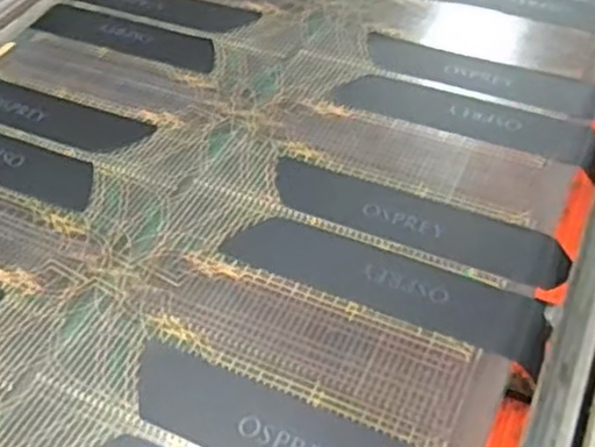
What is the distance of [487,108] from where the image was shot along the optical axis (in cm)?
125.7

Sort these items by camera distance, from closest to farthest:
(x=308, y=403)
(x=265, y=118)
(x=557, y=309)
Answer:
(x=308, y=403), (x=557, y=309), (x=265, y=118)

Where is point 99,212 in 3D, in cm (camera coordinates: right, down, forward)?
(-30.3, -1.7, 112.4)

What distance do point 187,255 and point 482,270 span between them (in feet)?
1.367

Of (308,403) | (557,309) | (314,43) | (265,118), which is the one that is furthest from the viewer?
(314,43)

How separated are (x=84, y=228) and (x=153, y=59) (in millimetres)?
425

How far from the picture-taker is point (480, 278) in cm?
101.8

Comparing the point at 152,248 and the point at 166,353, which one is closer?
the point at 166,353

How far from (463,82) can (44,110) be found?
0.746 m

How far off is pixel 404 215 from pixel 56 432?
22.06 inches

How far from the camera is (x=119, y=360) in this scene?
94.3 cm

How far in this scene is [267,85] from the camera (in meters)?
1.322

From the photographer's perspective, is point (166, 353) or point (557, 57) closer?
point (166, 353)

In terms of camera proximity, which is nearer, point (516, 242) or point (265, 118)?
point (516, 242)

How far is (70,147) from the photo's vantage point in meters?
1.222

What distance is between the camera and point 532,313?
99.3cm

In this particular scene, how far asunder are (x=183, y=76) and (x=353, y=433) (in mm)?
753

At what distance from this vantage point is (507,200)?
1135mm

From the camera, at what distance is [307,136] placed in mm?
1235

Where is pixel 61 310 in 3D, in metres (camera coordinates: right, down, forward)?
(-0.322, 0.118, 0.999)

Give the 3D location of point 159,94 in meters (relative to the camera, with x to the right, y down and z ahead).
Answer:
(-0.246, -0.229, 1.313)

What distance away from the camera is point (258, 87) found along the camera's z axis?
1.323 metres

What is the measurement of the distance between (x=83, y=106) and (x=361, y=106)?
0.492 metres
